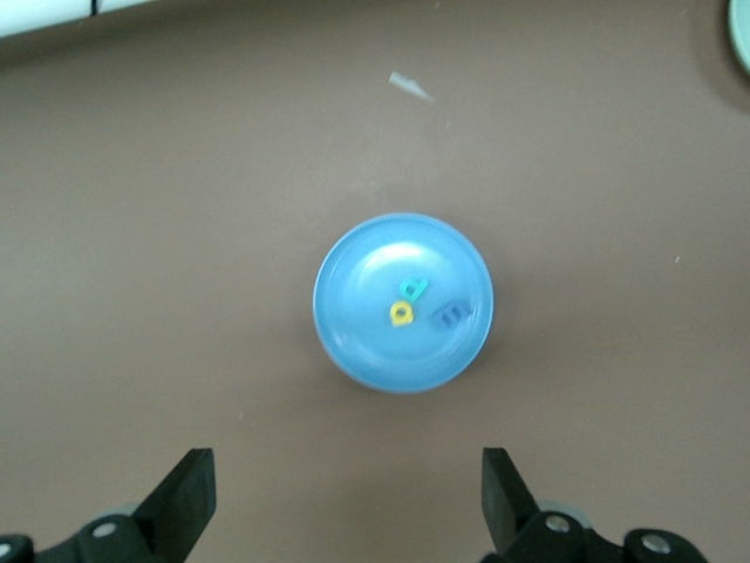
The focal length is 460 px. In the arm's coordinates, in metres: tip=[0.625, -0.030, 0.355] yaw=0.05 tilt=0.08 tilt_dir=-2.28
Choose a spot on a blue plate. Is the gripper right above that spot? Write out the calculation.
Blue plate: at (402, 298)
Where the gripper would land: (387, 295)
Gap right in the picture ≈ 0.017 m
Gap up in the picture ≈ -0.004 m
Picture right, in the arm's axes = (cos(yaw), sin(yaw)) = (cos(0.05), sin(0.05)) = (0.999, 0.050)
Picture up, in the arm's axes = (-sin(yaw), cos(yaw)) = (-0.050, 0.999)
Move = gap right × picture right + gap up × picture up = 0.017 × (0.999, 0.050) + (-0.004) × (-0.050, 0.999) = (0.017, -0.003) m
Goal = tip + move = (0.625, -0.030) + (0.017, -0.003) = (0.642, -0.033) m
Distance to move = √(0.017² + (-0.003)²) = 0.017 m
Lined up (within 0.02 m)? 0.017 < 0.02, so yes
